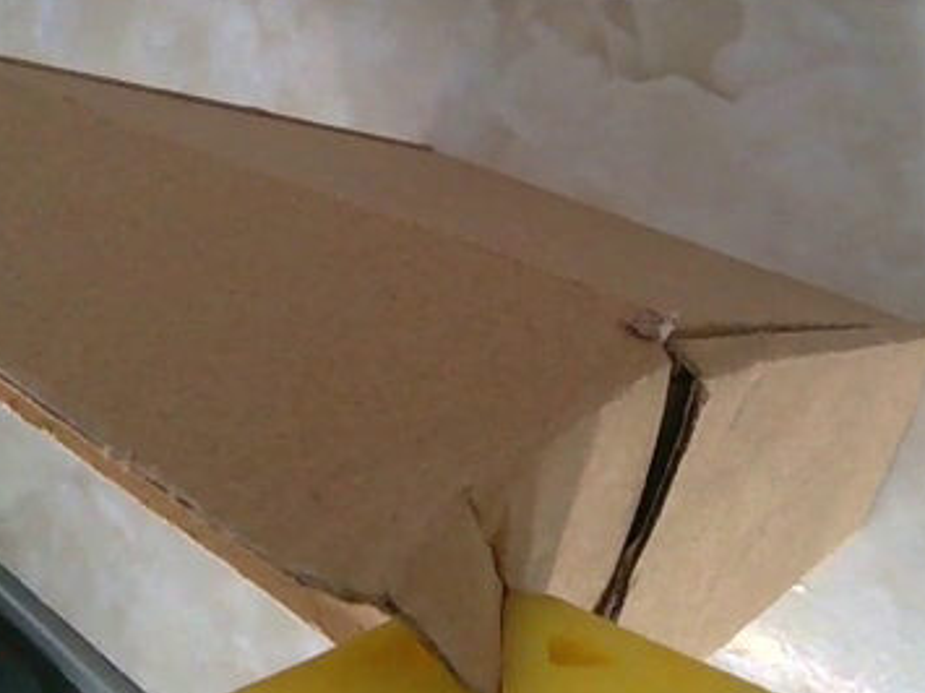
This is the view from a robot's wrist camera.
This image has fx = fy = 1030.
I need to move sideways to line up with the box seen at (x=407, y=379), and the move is 0.3 inches left.
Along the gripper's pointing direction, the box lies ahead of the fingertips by 0.4 inches.
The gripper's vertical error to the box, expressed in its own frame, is 0.9 inches up.
